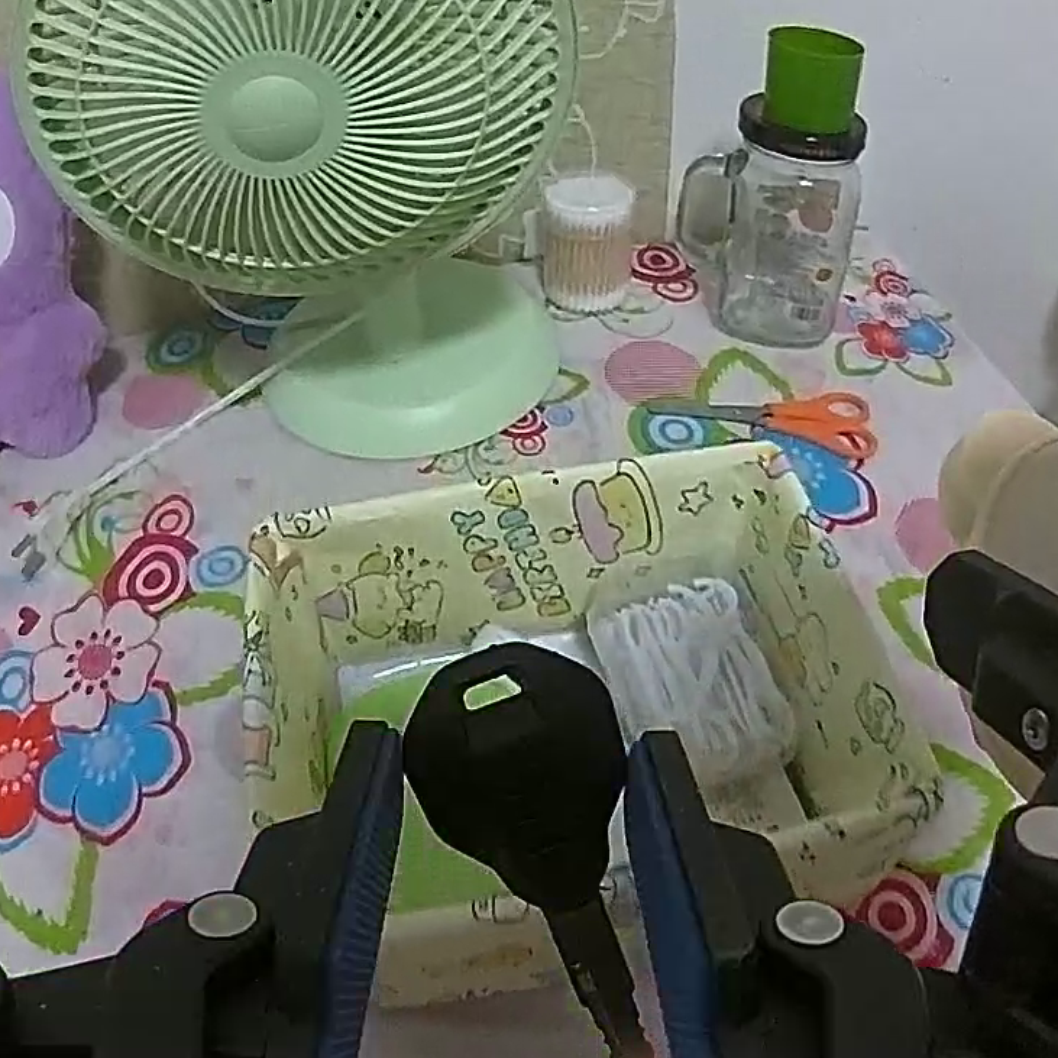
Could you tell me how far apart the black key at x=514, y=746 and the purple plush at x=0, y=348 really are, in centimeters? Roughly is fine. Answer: 44 cm
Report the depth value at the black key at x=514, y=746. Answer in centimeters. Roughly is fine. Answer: 12 cm
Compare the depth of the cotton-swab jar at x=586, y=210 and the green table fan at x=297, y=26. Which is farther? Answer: the cotton-swab jar
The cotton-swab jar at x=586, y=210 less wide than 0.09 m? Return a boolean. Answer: true
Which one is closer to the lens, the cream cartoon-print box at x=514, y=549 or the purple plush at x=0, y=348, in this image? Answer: the cream cartoon-print box
